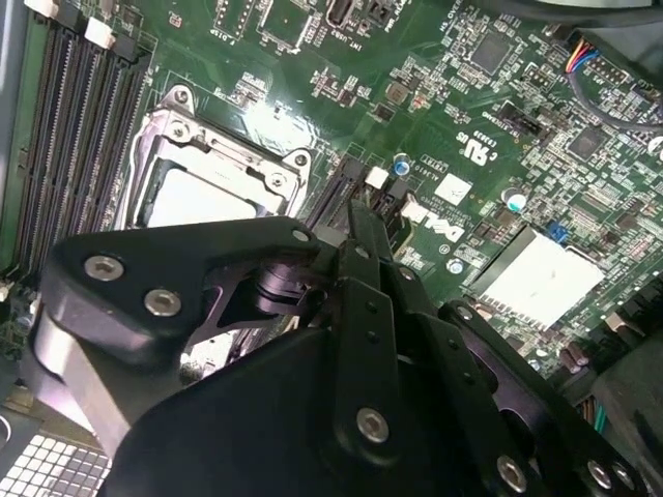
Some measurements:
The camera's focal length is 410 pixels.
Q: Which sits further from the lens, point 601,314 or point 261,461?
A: Point 601,314
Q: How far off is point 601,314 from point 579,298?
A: 31 mm
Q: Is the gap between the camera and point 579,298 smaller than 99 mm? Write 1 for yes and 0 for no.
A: 0
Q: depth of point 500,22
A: 152 mm
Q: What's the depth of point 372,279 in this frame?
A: 116 mm
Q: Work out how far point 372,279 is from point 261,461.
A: 65 mm
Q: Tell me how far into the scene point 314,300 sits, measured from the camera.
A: 120 mm
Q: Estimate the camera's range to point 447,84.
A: 164 mm
